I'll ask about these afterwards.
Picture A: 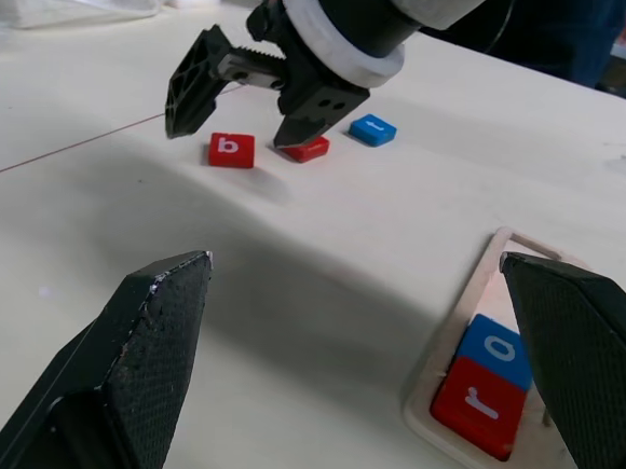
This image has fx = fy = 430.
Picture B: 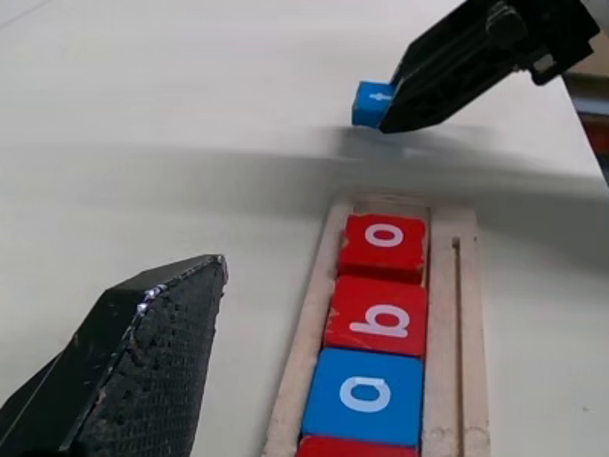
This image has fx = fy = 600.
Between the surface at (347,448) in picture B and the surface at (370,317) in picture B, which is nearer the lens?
The surface at (347,448) in picture B.
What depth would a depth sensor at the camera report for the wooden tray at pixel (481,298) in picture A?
Its depth is about 22.7cm.
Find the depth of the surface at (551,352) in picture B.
The surface at (551,352) in picture B sits about 19.2cm away.
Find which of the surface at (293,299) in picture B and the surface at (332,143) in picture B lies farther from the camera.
The surface at (332,143) in picture B lies farther out.
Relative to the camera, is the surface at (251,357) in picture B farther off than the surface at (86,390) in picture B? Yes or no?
Yes.
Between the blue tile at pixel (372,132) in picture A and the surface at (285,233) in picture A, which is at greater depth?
I think the blue tile at pixel (372,132) in picture A.
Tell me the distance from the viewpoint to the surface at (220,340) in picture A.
The surface at (220,340) in picture A sits about 18.0cm away.
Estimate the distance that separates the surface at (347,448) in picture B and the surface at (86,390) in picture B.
About 10.3cm, straight-line.
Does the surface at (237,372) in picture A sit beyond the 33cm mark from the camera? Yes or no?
No.
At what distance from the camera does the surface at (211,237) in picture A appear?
The camera is 23.0cm from the surface at (211,237) in picture A.
